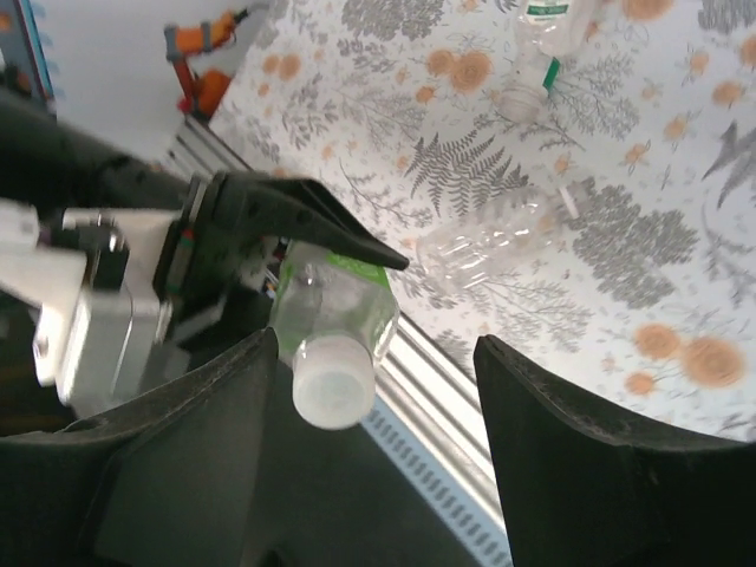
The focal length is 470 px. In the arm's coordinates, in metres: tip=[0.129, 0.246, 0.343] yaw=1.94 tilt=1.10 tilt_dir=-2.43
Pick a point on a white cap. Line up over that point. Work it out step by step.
White cap: at (334, 375)
Going straight down, the gripper lands at: (574, 342)
Offset right in the picture ≈ -0.028 m
Offset up in the picture ≈ -0.013 m
Picture right, in the arm's axes = (cos(yaw), sin(yaw)) = (cos(1.94), sin(1.94)) = (-0.361, 0.933)
Picture up, in the arm's axes = (-sin(yaw), cos(yaw)) = (-0.933, -0.361)
Move = offset right · picture right + offset up · picture up = -0.028 · (-0.361, 0.933) + (-0.013) · (-0.933, -0.361) = (0.022, -0.021) m
Target = tip + move = (0.129, 0.246) + (0.022, -0.021) = (0.151, 0.225) m
Distance to move = √(0.022² + (-0.021)²) = 0.030 m
Already lined up (within 0.02 m)? 0.030 ≥ 0.02, so no
